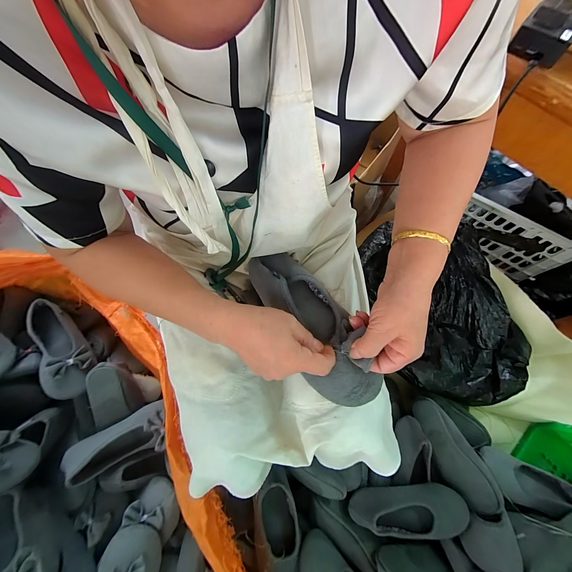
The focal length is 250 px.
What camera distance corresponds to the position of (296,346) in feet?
0.862

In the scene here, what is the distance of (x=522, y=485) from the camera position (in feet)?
1.881

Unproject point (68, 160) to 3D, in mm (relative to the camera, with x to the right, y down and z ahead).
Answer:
(-140, -81, 162)

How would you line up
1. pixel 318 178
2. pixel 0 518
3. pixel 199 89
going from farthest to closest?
pixel 0 518, pixel 318 178, pixel 199 89

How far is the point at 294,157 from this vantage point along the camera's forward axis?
0.688ft

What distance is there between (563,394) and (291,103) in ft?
3.479

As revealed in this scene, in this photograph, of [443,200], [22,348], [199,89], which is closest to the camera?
[199,89]

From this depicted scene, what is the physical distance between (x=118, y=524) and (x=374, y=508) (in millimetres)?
533

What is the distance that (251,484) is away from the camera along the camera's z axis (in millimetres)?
340

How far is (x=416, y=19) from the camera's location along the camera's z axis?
15.5 cm

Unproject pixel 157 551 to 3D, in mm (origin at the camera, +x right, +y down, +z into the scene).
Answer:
(-248, 513, 486)

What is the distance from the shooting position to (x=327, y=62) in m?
0.165

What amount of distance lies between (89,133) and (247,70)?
10.8cm

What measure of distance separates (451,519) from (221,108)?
807 millimetres

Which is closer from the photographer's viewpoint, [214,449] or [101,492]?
[214,449]

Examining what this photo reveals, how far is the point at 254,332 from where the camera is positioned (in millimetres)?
253

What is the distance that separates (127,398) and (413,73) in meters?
0.697

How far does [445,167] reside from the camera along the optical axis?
26.3 centimetres

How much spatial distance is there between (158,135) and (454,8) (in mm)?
198

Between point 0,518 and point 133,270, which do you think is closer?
point 133,270

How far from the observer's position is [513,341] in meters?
0.619

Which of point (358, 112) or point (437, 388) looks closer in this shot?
point (358, 112)

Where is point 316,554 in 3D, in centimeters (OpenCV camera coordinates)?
(6.0, 52.9, 49.6)
